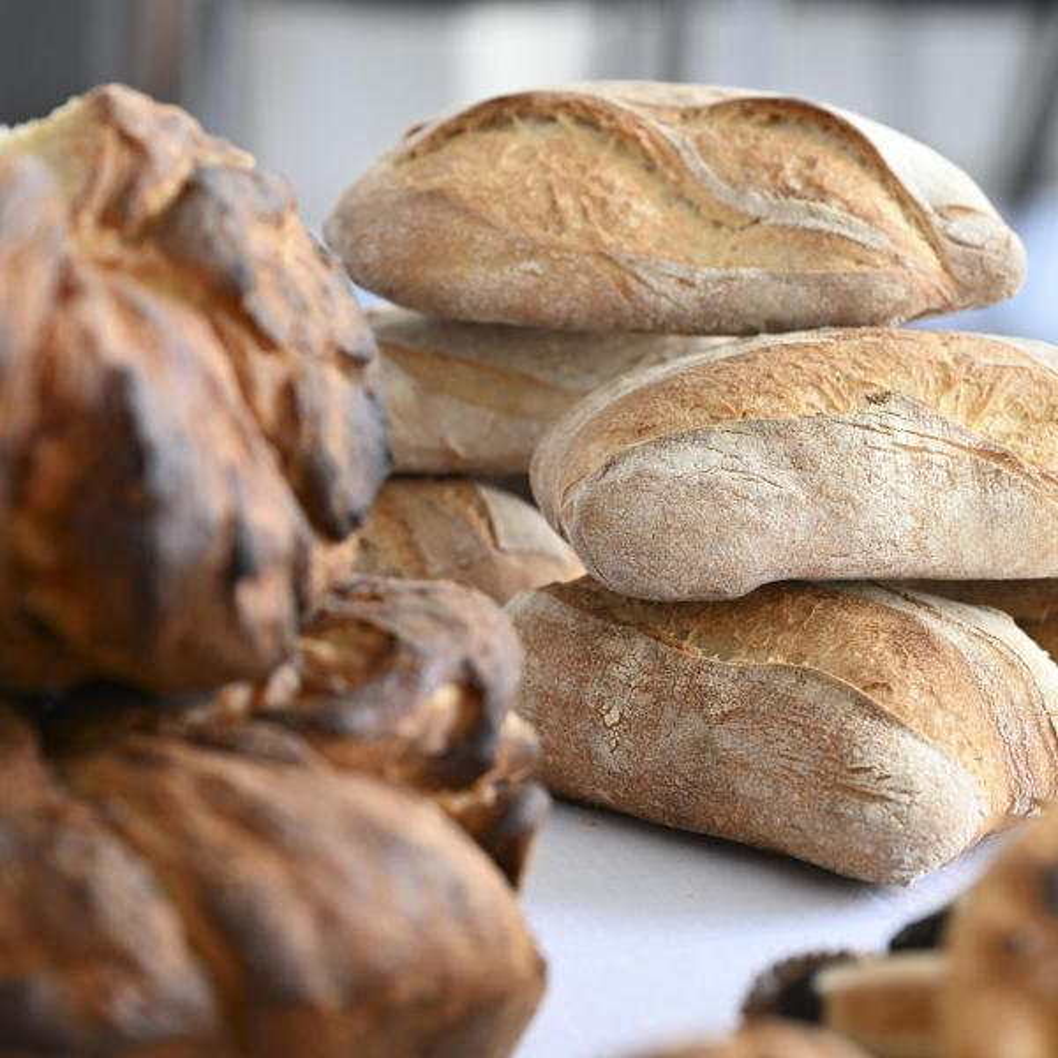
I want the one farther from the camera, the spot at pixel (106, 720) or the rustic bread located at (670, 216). Looks like the rustic bread located at (670, 216).
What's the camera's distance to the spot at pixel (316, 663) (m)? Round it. 0.66 m or so.
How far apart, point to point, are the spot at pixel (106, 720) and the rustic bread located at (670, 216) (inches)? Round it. 16 in or so.
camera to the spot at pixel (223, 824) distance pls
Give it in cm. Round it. Maybe 60 cm.
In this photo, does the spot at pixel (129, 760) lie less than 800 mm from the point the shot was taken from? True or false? true
